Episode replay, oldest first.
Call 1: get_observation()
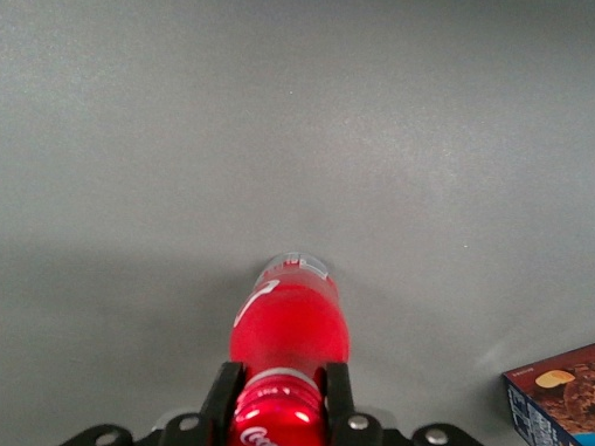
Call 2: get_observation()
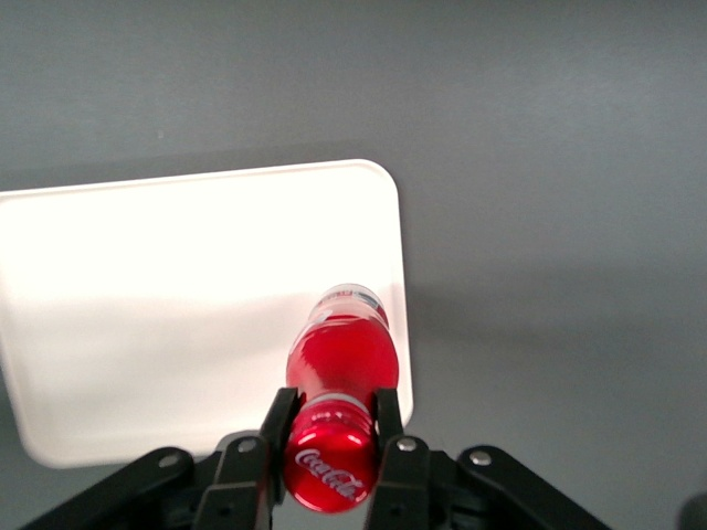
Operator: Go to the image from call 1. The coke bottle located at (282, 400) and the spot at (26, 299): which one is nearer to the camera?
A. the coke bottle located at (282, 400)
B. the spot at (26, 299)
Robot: A. the coke bottle located at (282, 400)
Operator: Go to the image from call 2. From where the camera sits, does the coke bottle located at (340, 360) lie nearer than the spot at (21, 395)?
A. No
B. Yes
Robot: B. Yes
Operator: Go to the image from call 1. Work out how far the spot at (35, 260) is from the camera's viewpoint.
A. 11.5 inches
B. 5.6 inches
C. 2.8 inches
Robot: A. 11.5 inches
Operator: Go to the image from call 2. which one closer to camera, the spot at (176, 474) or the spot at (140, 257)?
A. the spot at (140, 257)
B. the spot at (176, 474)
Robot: B. the spot at (176, 474)
